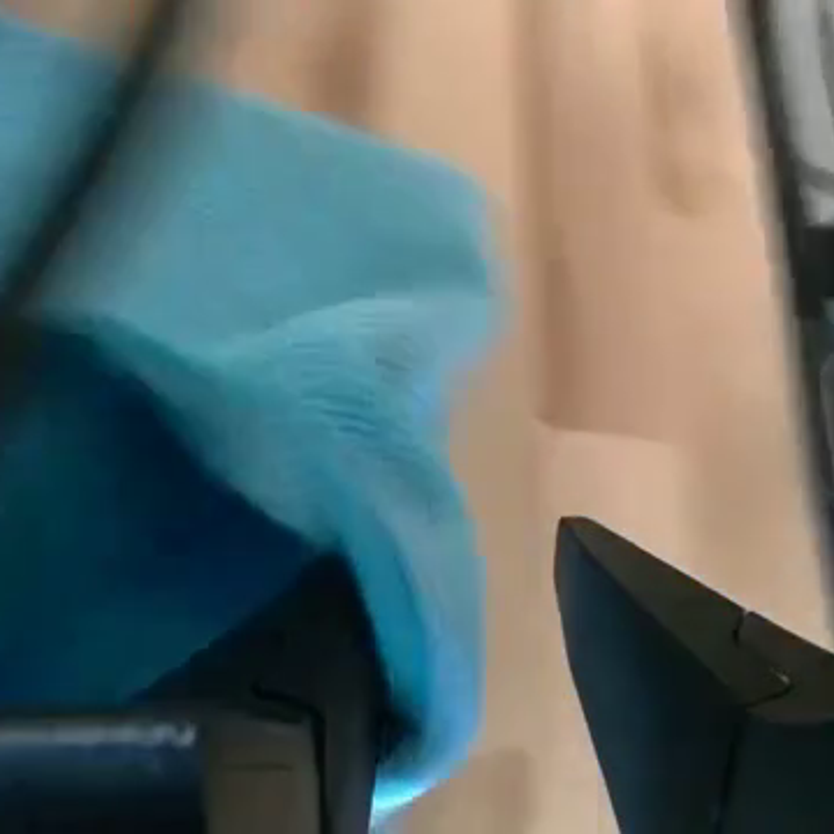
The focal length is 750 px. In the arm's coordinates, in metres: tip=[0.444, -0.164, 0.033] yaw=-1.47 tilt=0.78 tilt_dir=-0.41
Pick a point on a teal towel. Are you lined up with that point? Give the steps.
Teal towel: at (281, 293)
Where the gripper would land, going straight down: (383, 580)
Error right in the picture ~ -0.024 m
Error up in the picture ~ 0.055 m
Picture right, in the arm's axes = (cos(yaw), sin(yaw)) = (cos(-1.47), sin(-1.47)) = (0.101, -0.995)
Picture up, in the arm's axes = (-sin(yaw), cos(yaw)) = (0.995, 0.101)
Move = error right * picture right + error up * picture up = -0.024 * (0.101, -0.995) + 0.055 * (0.995, 0.101) = (0.052, 0.029) m
New position = tip + move = (0.444, -0.164) + (0.052, 0.029) = (0.496, -0.135) m
Length of the move = sqrt(0.052**2 + 0.029**2) = 0.060 m
Lined up (within 0.02 m)? 0.060 >= 0.02, so no
